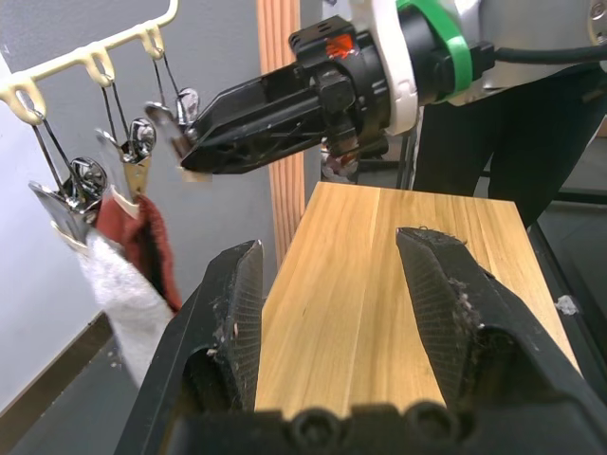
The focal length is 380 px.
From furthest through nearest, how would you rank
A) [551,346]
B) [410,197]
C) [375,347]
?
[410,197]
[375,347]
[551,346]

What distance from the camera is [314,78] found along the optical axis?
6.35 inches

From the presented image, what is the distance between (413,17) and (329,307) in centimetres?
27.4

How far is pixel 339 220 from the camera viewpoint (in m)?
0.496

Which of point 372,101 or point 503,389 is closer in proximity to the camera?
point 503,389

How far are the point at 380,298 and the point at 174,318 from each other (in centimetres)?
33.4

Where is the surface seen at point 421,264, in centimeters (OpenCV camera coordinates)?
(2.7, 1.0, 8.8)

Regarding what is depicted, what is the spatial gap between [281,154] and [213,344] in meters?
0.116

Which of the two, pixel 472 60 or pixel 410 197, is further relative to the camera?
pixel 410 197

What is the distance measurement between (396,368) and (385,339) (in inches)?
1.13

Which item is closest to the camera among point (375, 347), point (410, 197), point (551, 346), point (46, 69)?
point (551, 346)

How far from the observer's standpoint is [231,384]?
66mm

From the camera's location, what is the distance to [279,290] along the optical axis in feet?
1.286

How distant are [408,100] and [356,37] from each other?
1.40 inches

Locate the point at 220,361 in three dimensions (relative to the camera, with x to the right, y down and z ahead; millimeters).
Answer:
(-15, 24, 64)

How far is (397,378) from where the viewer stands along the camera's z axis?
1.027 feet

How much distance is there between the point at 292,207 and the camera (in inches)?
20.00

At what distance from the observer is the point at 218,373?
0.212 feet

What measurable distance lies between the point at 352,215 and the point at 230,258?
426 mm

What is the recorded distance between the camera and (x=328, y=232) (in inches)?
18.63

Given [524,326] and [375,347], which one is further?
[375,347]

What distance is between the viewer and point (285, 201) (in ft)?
1.649

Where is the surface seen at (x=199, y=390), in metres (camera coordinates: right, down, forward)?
(-0.018, 0.029, 0.063)
